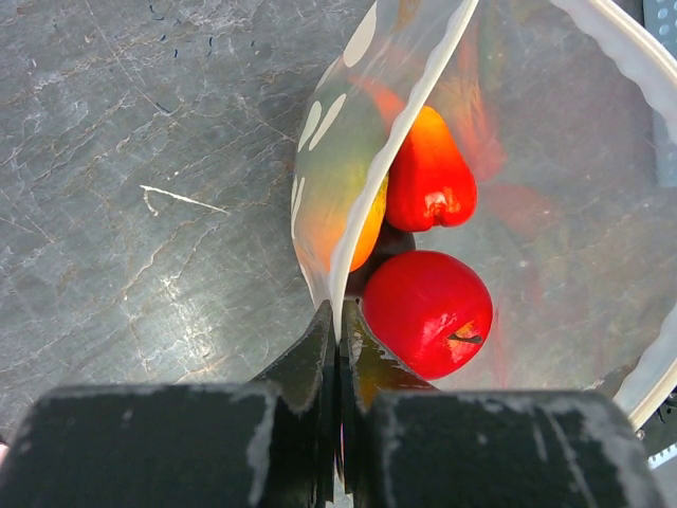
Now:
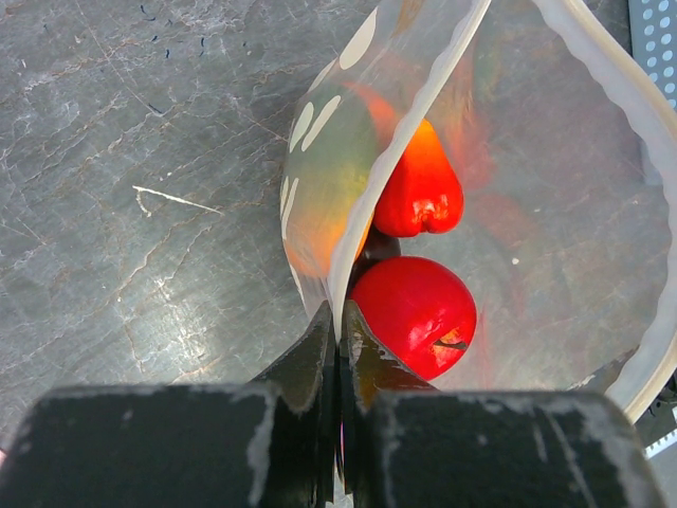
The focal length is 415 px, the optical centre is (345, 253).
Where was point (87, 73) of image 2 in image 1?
[96, 72]
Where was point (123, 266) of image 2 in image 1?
[129, 264]
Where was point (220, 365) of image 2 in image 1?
[225, 365]
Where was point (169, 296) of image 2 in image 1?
[175, 295]
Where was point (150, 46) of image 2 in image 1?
[159, 45]
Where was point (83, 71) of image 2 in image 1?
[92, 70]
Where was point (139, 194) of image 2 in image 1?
[146, 193]
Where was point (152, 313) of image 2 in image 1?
[158, 312]
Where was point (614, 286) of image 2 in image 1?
[624, 290]
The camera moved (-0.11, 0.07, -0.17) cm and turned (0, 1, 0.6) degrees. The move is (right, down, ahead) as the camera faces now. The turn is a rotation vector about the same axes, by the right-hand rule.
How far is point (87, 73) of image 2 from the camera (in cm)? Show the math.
Same point in image 1: (96, 72)
Lens distortion: small
Without the rotation = (96, 72) rotated by (0, -1, -0.6) degrees = (84, 73)
Parallax in x = 84 − 87 = -3 px, too small to triangulate
Depth by eye ≈ 29.7 cm
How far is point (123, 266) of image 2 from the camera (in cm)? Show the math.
Same point in image 1: (129, 264)
Lens distortion: small
Without the rotation = (129, 264) rotated by (0, -1, -0.6) degrees = (120, 266)
Parallax in x = 120 − 123 = -3 px, too small to triangulate
Depth by eye ≈ 31.2 cm
